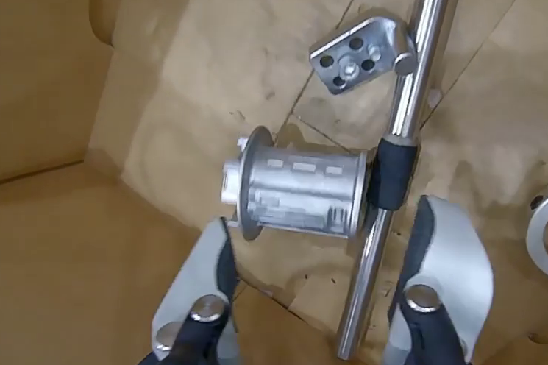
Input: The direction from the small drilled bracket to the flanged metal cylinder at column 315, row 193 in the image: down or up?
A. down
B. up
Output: A
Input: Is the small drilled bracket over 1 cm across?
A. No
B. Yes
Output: B
